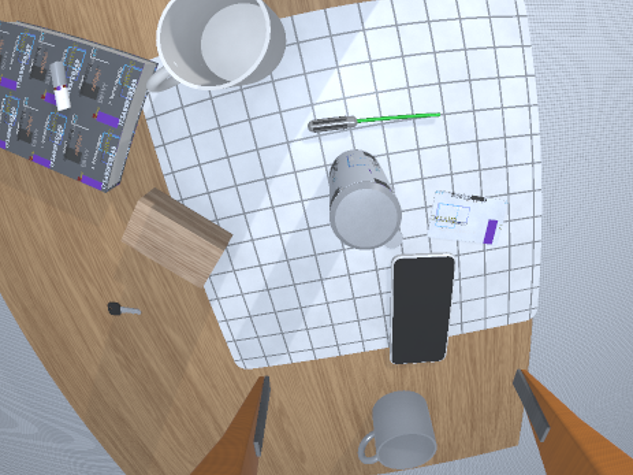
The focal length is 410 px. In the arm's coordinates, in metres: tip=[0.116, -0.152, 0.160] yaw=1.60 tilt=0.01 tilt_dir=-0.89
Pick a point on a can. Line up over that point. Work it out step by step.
Can: pixel (362, 201)
Where the gripper would land: (363, 216)
Error right in the image ≈ -0.001 m
Error up in the image ≈ 0.011 m
Image right, in the arm's axes = (cos(yaw), sin(yaw)) = (cos(1.60), sin(1.60)) = (-0.029, 1.000)
Image up, in the arm's axes = (-sin(yaw), cos(yaw)) = (-1.000, -0.029)
Move = error right × image right + error up × image up = -0.001 × (-0.029, 1.000) + 0.011 × (-1.000, -0.029) = (-0.011, -0.001) m
Goal = tip + move = (0.116, -0.152) + (-0.011, -0.001) = (0.105, -0.153) m
Distance to move = √((-0.011)² + (-0.001)²) = 0.011 m
Lined up before the move (within 0.02 m)? 0.011 < 0.02, so yes
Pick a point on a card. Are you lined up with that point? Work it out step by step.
Card: pixel (466, 218)
Where the gripper would land: (363, 216)
Error right in the image ≈ 0.126 m
Error up in the image ≈ -0.047 m
Image right, in the arm's axes = (cos(yaw), sin(yaw)) = (cos(1.60), sin(1.60)) = (-0.029, 1.000)
Image up, in the arm's axes = (-sin(yaw), cos(yaw)) = (-1.000, -0.029)
Move = error right × image right + error up × image up = 0.126 × (-0.029, 1.000) + (-0.047) × (-1.000, -0.029) = (0.043, 0.127) m
Goal = tip + move = (0.116, -0.152) + (0.043, 0.127) = (0.159, -0.025) m
Distance to move = √(0.043² + 0.127²) = 0.134 m
Lined up (within 0.02 m)? 0.134 ≥ 0.02, so no
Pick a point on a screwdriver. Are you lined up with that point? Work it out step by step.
Screwdriver: pixel (353, 121)
Where the gripper would land: (363, 216)
Error right in the image ≈ -0.001 m
Error up in the image ≈ 0.054 m
Image right, in the arm's axes = (cos(yaw), sin(yaw)) = (cos(1.60), sin(1.60)) = (-0.029, 1.000)
Image up, in the arm's axes = (-sin(yaw), cos(yaw)) = (-1.000, -0.029)
Move = error right × image right + error up × image up = -0.001 × (-0.029, 1.000) + 0.054 × (-1.000, -0.029) = (-0.054, -0.003) m
Goal = tip + move = (0.116, -0.152) + (-0.054, -0.003) = (0.062, -0.155) m
Distance to move = √((-0.054)² + (-0.003)²) = 0.054 m
Lined up (within 0.02 m)? 0.054 ≥ 0.02, so no
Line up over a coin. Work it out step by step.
Coin: pixel (395, 241)
Where the gripper would land: (363, 216)
Error right in the image ≈ 0.048 m
Error up in the image ≈ -0.076 m
Image right, in the arm's axes = (cos(yaw), sin(yaw)) = (cos(1.60), sin(1.60)) = (-0.029, 1.000)
Image up, in the arm's axes = (-sin(yaw), cos(yaw)) = (-1.000, -0.029)
Move = error right × image right + error up × image up = 0.048 × (-0.029, 1.000) + (-0.076) × (-1.000, -0.029) = (0.075, 0.050) m
Goal = tip + move = (0.116, -0.152) + (0.075, 0.050) = (0.191, -0.102) m
Distance to move = √(0.075² + 0.050²) = 0.090 m
Lined up before the move (within 0.02 m)? 0.090 ≥ 0.02, so no
